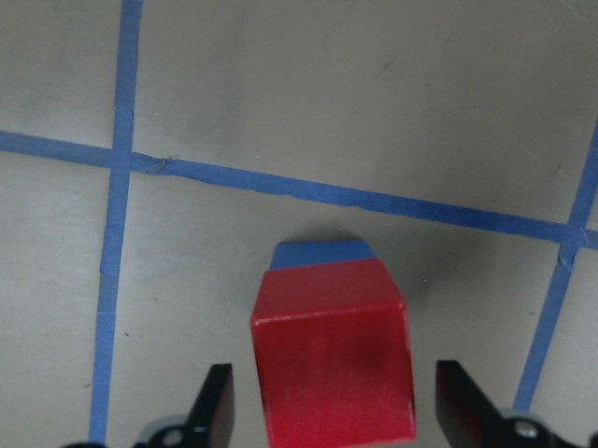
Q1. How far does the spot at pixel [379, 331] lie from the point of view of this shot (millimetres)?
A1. 136 millimetres

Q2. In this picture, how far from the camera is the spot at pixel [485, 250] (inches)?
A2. 9.0 inches

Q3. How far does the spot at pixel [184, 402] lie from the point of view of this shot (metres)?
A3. 0.248 metres

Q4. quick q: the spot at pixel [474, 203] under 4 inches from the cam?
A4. nope

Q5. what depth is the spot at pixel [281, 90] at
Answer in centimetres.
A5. 21.3 centimetres

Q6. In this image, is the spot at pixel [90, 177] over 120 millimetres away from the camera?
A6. yep

